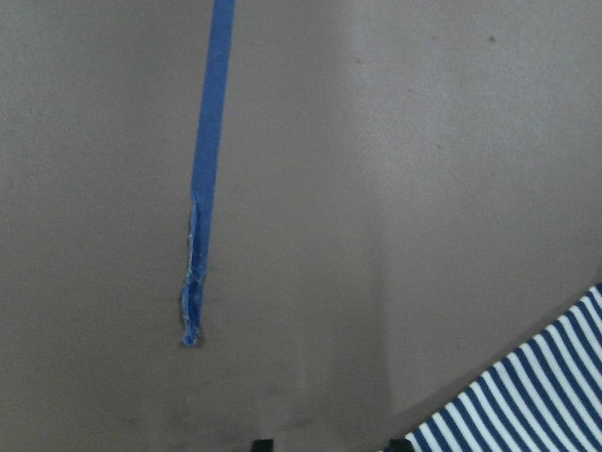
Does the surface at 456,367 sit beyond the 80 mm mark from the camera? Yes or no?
yes
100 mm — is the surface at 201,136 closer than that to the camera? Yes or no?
no
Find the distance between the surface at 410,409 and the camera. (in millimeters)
166 mm
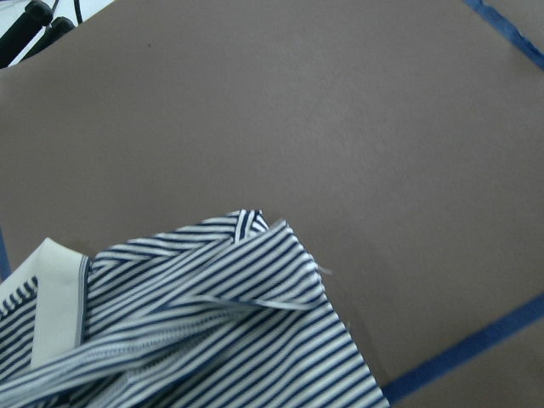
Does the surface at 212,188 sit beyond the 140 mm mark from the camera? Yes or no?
yes
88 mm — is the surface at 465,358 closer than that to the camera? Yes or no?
no
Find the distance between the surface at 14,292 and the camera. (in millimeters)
287 mm
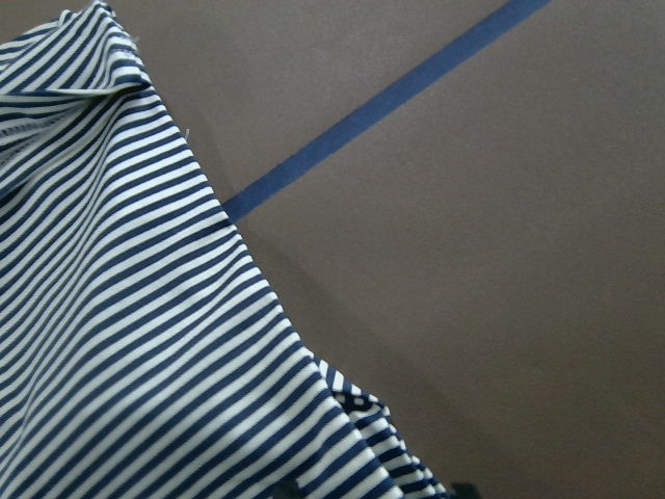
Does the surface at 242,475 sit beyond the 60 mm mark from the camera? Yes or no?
yes
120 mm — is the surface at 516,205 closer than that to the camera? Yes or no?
no
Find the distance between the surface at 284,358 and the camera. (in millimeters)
162 mm
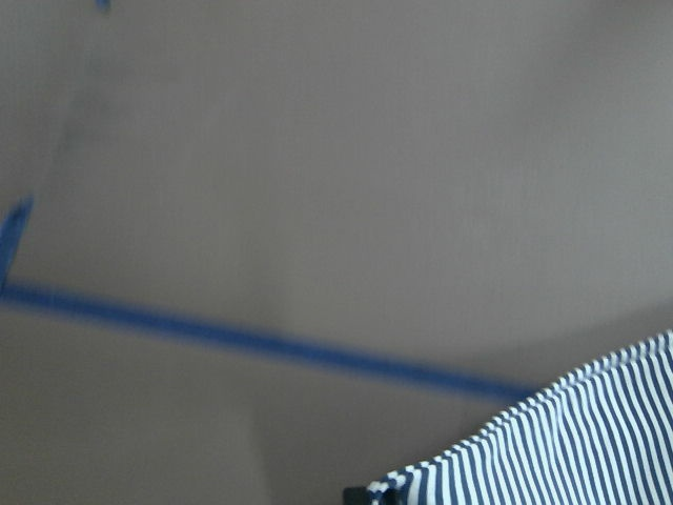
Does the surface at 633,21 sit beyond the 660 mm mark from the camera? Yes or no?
no
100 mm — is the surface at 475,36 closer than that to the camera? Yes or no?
no
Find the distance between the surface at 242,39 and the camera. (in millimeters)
263 mm
